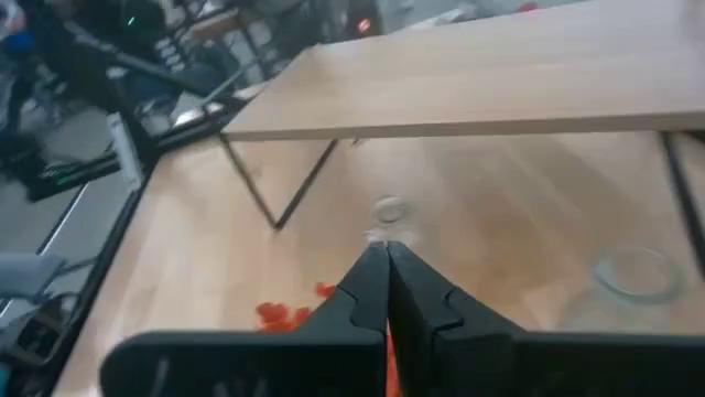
Distance of the surface at (x=600, y=233) from the lens? No need to be exact. Reply in plain English.
Answer:
Maybe 317 mm.
I want to know how far the surface at (x=247, y=240) is from the camera. No need to be exact. Reply in plain English.
Answer:
Roughly 449 mm.
What's farther from the viewpoint: the surface at (x=600, y=124) or the surface at (x=262, y=206)? Reply in plain English.
Answer:
The surface at (x=262, y=206) sits farther back.
Hey, which is nearer the camera, the surface at (x=559, y=181) or the surface at (x=315, y=195)? Reply in plain English.
Answer:
The surface at (x=559, y=181) is in front.
dist the surface at (x=600, y=233) to the surface at (x=247, y=240)? No need to be exact. Reply in plain English.
Answer:
Looks like 379 mm.
What's the depth of the surface at (x=646, y=138) in this frame? No need to be exact. Reply in plain English.
Answer:
About 381 mm from the camera.
